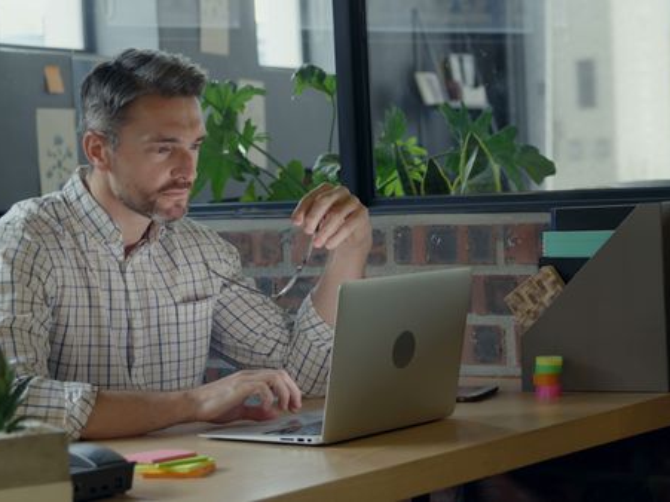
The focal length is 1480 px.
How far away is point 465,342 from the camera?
2749 mm

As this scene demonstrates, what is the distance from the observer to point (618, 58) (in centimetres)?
549

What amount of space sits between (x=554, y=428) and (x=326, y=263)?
91 cm

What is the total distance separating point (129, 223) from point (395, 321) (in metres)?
0.68

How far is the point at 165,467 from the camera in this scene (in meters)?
1.80

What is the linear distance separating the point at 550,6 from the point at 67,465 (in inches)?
191

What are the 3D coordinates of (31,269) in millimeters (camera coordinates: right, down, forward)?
(-478, 29, 2351)

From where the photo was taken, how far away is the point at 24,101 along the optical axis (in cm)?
348

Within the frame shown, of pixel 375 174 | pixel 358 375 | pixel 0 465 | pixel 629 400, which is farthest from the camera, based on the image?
pixel 375 174

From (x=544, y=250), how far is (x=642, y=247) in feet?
0.66

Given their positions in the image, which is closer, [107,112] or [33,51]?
[107,112]

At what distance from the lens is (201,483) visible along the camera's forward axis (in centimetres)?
174

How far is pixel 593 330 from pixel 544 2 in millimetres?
3772

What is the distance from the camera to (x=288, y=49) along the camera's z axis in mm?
3146

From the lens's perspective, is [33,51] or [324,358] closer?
[324,358]

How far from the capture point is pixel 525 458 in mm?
2049

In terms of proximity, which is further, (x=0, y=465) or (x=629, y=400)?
(x=629, y=400)

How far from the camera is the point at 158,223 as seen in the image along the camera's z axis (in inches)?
102

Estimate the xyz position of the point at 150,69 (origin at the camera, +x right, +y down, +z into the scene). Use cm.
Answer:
(-31, -31, 254)

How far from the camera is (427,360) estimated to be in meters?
2.12

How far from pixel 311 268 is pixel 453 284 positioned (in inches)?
33.3

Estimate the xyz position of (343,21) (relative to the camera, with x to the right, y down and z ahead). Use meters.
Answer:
(0.02, -0.45, 2.93)

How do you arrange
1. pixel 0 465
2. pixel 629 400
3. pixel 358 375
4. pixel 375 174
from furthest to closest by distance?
pixel 375 174 > pixel 629 400 > pixel 358 375 > pixel 0 465
